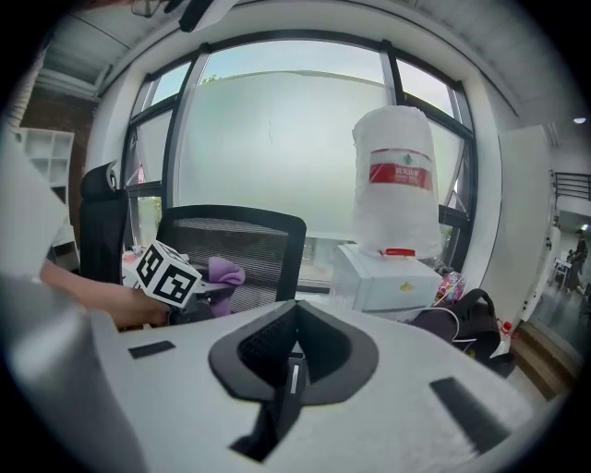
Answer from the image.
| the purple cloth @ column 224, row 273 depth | 11.4 in |
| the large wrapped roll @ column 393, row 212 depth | 13.8 in |
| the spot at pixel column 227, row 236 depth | 14.1 in |
